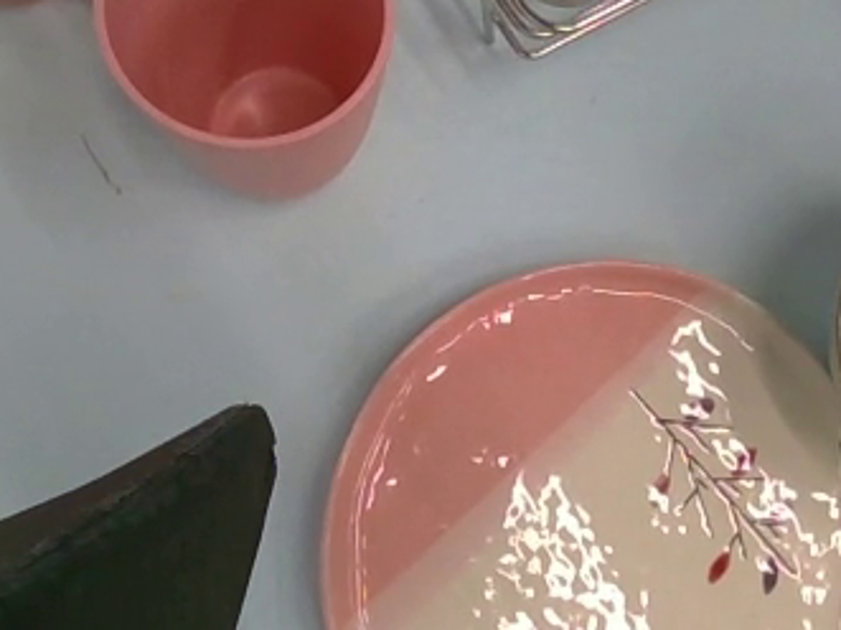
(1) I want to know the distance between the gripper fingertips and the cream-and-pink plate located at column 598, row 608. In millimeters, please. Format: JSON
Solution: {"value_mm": 223}
